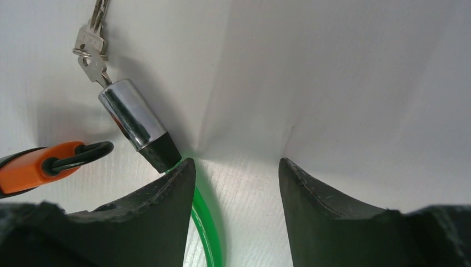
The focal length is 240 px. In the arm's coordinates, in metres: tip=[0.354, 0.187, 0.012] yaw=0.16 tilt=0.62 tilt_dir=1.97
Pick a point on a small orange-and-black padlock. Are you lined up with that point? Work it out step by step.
Small orange-and-black padlock: pixel (38, 166)
Spot straight below the gripper: (237, 159)
Gap right in the image ≈ -0.105 m
Gap up in the image ≈ 0.006 m (as if seen from straight overhead; perspective puts the point's pixel below the landing spot)
Image right, in the arm's axes = (cos(yaw), sin(yaw)) = (cos(0.16), sin(0.16)) = (0.987, 0.159)
Image up, in the arm's axes = (-sin(yaw), cos(yaw)) = (-0.159, 0.987)
Move = gap right × image right + gap up × image up = -0.105 × (0.987, 0.159) + 0.006 × (-0.159, 0.987) = (-0.105, -0.011) m
Goal = tip + move = (0.354, 0.187) + (-0.105, -0.011) = (0.249, 0.176) m
Distance to move = √((-0.105)² + (-0.011)²) = 0.106 m
Lined up (within 0.02 m)? 0.106 ≥ 0.02, so no
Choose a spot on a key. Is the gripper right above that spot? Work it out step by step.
Key: pixel (92, 64)
Spot straight below the gripper: (237, 159)
Gap right in the image ≈ -0.092 m
Gap up in the image ≈ 0.060 m
Image right, in the arm's axes = (cos(yaw), sin(yaw)) = (cos(0.16), sin(0.16)) = (0.987, 0.159)
Image up, in the arm's axes = (-sin(yaw), cos(yaw)) = (-0.159, 0.987)
Move = gap right × image right + gap up × image up = -0.092 × (0.987, 0.159) + 0.060 × (-0.159, 0.987) = (-0.100, 0.045) m
Goal = tip + move = (0.354, 0.187) + (-0.100, 0.045) = (0.254, 0.232) m
Distance to move = √((-0.100)² + 0.045²) = 0.110 m
Lined up (within 0.02 m)? 0.110 ≥ 0.02, so no
